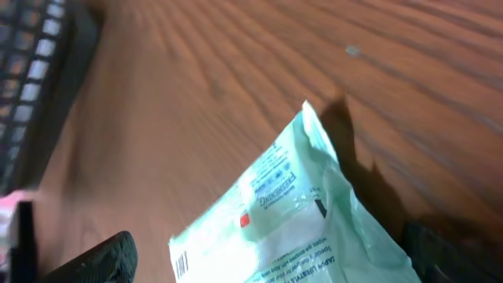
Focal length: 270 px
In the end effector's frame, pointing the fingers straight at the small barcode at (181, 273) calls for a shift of 4.9 cm left and 6.0 cm down.
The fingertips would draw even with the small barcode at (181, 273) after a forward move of 4.2 cm.
